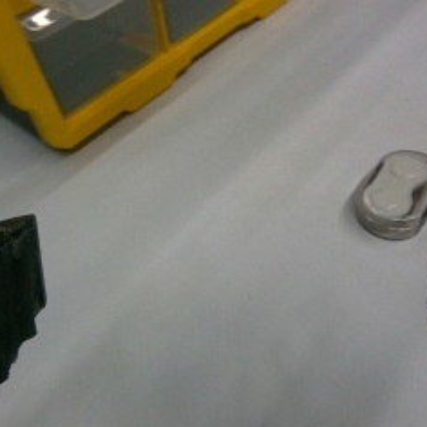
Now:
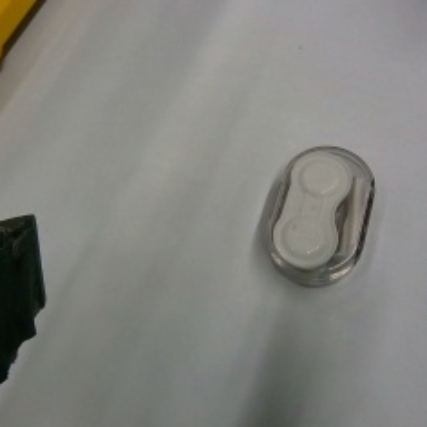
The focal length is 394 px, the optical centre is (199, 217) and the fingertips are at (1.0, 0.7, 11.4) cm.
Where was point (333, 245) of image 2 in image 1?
[407, 207]
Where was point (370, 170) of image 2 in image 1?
out of view
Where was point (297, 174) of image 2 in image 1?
[389, 163]
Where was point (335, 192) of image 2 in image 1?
[415, 179]
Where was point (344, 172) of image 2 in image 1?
[424, 170]
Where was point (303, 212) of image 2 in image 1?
[388, 185]
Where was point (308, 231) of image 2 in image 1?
[390, 196]
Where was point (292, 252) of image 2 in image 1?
[375, 205]
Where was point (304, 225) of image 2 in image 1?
[388, 192]
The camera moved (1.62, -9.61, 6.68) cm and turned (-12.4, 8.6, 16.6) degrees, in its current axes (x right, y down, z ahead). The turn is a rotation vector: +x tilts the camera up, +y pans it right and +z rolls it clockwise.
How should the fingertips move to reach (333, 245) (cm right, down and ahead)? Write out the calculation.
Match in image 1: (407, 207)
Lens distortion: small
Without the rotation = (407, 207) rotated by (12.4, -8.6, -16.6) degrees = (321, 74)
Disparity in y = 74 - 245 = -171 px
Pixels from centre = 74 - 217 = -143 px
Depth = (focal length · move down - pixels from centre · move ahead) / disparity = (394 · (-9.61) - (-143) · 6.68) / (-171) = (-3786.34 - (-955.24)) / (-171) = -2831.1 / (-171) = 16.6 cm
Right of the camera = (x - centre x) · depth / focal length = (333 - 199) · 16.6 / 394 = 5.6 cm
Down from the camera = (y - centre y) · depth / focal length = (245 - 217) · 16.6 / 394 = 1.2 cm
Offset = (right, down, depth) - fingertips = (5.6, 1.2, 16.6) - (1.0, 0.7, 11.4) = (4.6, 0.5, 5.2) cm
Would closing now pinch that exact spot? no
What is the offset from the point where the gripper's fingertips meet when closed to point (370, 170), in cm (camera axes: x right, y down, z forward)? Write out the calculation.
Match in image 1: out of view, so can't triangulate
Depth by eye ≈ 17.9 cm
Right of the camera = (x - centre x) · depth / focal length = (370 - 199) · 17.9 / 394 = 7.8 cm
Down from the camera = (y - centre y) · depth / focal length = (170 - 217) · 17.9 / 394 = -2.1 cm
Offset = (right, down, depth) - fingertips = (7.8, -2.1, 17.9) - (1.0, 0.7, 11.4) = (6.8, -2.8, 6.5) cm
Would closing now pinch that exact spot? no
